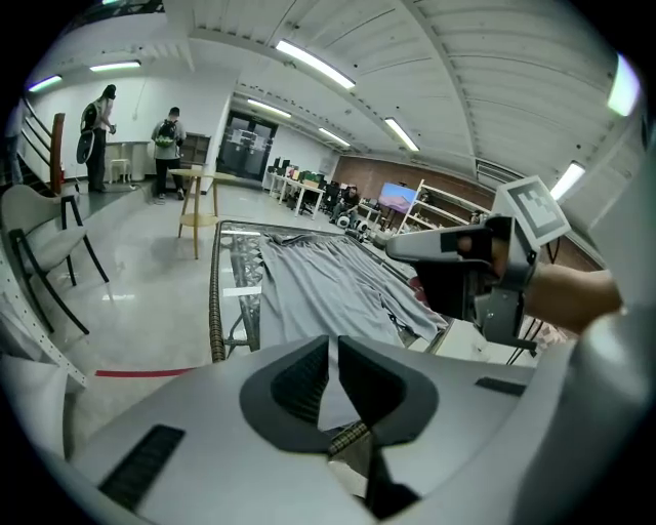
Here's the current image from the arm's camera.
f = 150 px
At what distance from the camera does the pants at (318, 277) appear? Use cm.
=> 37.1 cm.
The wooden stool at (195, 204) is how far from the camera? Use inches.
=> 39.2 in.
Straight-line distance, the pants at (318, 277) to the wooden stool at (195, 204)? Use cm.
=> 135.4 cm.
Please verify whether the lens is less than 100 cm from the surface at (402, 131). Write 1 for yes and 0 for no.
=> 0
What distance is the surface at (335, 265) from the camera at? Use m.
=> 0.456 m.
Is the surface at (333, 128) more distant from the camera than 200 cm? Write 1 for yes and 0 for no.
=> 1
